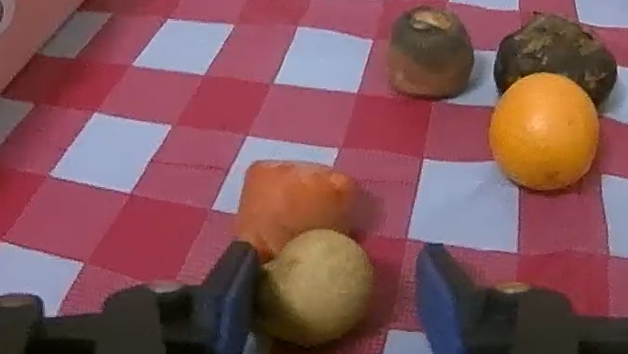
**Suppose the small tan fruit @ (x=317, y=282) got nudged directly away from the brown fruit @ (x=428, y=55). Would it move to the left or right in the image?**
Left.

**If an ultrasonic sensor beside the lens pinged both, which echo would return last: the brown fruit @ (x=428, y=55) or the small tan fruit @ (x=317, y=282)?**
The brown fruit.

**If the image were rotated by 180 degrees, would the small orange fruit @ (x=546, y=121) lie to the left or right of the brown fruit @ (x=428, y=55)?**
Left.

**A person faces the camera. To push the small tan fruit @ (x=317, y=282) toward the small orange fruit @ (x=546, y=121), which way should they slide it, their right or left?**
Left.

